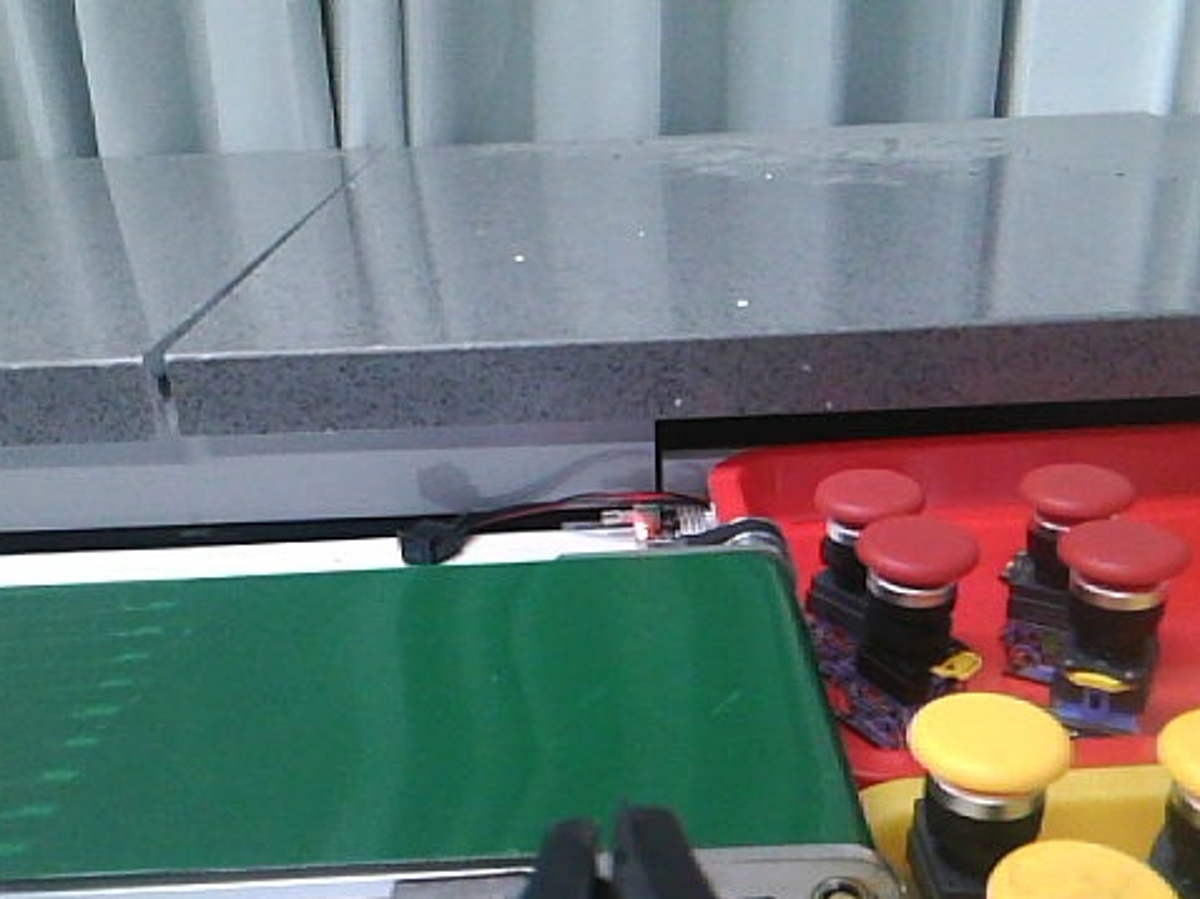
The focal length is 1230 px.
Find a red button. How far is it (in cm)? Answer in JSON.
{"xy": [912, 551], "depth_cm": 39.4}
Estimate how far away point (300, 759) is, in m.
0.32
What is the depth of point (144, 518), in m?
0.61
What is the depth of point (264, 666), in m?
0.36
